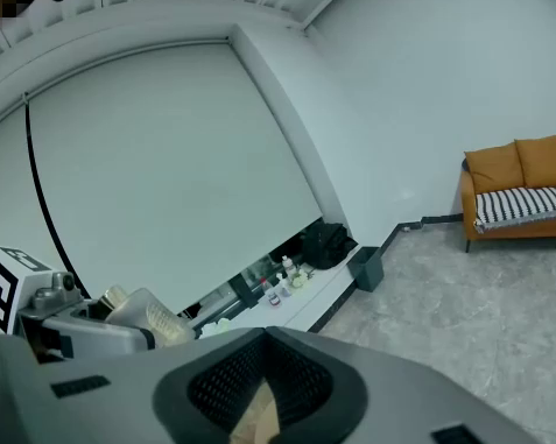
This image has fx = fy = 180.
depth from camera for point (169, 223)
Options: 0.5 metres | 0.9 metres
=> 0.9 metres
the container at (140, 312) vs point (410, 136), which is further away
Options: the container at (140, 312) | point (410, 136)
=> point (410, 136)
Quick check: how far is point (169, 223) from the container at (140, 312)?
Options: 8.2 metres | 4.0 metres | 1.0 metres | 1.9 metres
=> 1.0 metres
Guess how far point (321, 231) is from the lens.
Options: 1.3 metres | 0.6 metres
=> 1.3 metres
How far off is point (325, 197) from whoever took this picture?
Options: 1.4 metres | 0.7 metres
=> 1.4 metres
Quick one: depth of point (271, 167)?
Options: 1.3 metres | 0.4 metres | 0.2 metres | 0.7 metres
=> 1.3 metres
